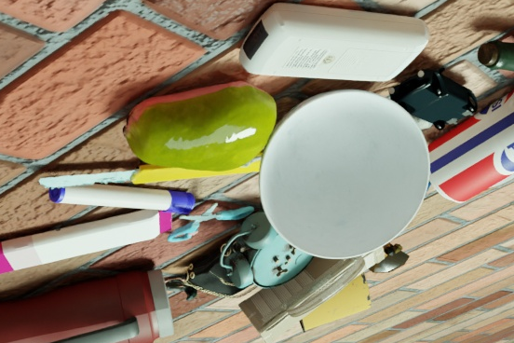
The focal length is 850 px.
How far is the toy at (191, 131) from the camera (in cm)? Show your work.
Opposite edges: (127, 142), (277, 115)
True size across the view ≈ 11.4 cm
Size in the image = √((277 - 127)² + (142 - 115)²) = 152 px
Distance from the camera = focal length · true size / size in the image = 850 · 11.4 / 152 = 63.8 cm
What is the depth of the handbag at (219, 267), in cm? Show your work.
Opposite edges: (184, 285), (246, 245)
True size across the view ≈ 8.7 cm
Size in the image = √((246 - 184)² + (285 - 245)²) = 74 px
Distance from the camera = focal length · true size / size in the image = 850 · 8.7 / 74 = 99.9 cm
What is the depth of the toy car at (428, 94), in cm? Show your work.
Opposite edges: (410, 77), (459, 121)
True size across the view ≈ 5.7 cm
Size in the image = √((459 - 410)² + (121 - 77)²) = 66 px
Distance from the camera = focal length · true size / size in the image = 850 · 5.7 / 66 = 73.4 cm
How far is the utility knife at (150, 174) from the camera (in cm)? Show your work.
Opposite edges: (39, 183), (261, 164)
True size across the view ≈ 19.1 cm
Size in the image = √((261 - 39)² + (183 - 164)²) = 223 px
Distance from the camera = focal length · true size / size in the image = 850 · 19.1 / 223 = 72.8 cm
